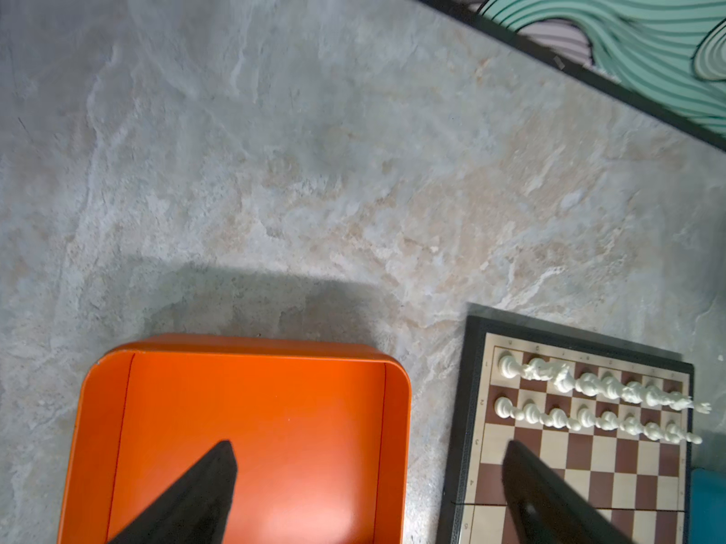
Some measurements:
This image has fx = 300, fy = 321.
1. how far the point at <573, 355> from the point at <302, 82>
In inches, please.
13.4
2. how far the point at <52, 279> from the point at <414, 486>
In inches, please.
12.0
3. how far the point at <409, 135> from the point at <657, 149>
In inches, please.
12.8
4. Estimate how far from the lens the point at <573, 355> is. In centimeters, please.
29.3
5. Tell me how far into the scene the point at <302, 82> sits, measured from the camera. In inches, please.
10.2
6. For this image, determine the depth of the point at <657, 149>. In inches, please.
14.4
